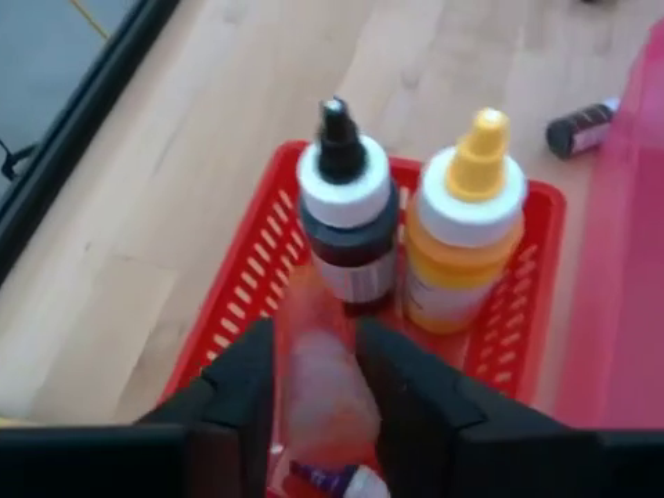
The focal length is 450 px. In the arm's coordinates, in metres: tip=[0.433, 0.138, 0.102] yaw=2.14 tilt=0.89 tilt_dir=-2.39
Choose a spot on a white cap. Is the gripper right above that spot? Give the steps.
White cap: pixel (320, 394)
Where the gripper would land: (345, 409)
Gap right in the picture ≈ 0.003 m
Gap up in the picture ≈ -0.018 m, ignoring height (the point only appears above the landing spot because of the viewpoint)
Picture right, in the arm's axes = (cos(yaw), sin(yaw)) = (cos(2.14), sin(2.14)) = (-0.539, 0.842)
Picture up, in the arm's axes = (-sin(yaw), cos(yaw)) = (-0.842, -0.539)
Move = gap right × picture right + gap up × picture up = 0.003 × (-0.539, 0.842) + (-0.018) × (-0.842, -0.539) = (0.014, 0.012) m
Goal = tip + move = (0.433, 0.138) + (0.014, 0.012) = (0.447, 0.150) m
Distance to move = √(0.014² + 0.012²) = 0.018 m
Lined up (within 0.02 m)? 0.018 < 0.02, so yes
